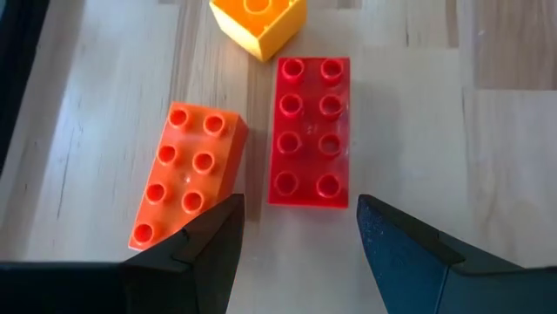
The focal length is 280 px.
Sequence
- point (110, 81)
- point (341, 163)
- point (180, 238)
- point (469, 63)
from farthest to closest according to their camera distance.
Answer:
1. point (110, 81)
2. point (469, 63)
3. point (341, 163)
4. point (180, 238)

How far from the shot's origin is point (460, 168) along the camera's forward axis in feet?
0.404

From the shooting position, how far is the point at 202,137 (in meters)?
0.118

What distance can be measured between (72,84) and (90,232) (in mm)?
83

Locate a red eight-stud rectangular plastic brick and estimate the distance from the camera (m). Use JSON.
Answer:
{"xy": [309, 131], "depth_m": 0.113}

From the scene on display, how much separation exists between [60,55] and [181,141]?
10.7 cm

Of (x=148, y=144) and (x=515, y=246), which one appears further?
(x=148, y=144)

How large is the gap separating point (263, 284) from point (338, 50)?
11.7 cm

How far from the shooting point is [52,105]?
153 millimetres

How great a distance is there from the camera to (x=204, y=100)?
5.66 inches

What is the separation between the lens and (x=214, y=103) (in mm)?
143

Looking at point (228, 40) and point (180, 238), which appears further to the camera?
point (228, 40)

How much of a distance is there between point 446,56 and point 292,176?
0.096 metres

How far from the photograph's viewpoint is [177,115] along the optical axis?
120 millimetres

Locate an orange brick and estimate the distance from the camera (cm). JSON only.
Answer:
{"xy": [187, 175], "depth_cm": 11.4}

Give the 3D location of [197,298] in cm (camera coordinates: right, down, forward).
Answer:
(-1.8, 3.0, 6.1)

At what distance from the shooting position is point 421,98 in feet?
0.431

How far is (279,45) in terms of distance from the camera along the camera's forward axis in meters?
0.140

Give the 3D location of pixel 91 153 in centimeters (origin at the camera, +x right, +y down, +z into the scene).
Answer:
(-9.7, -0.3, 14.5)
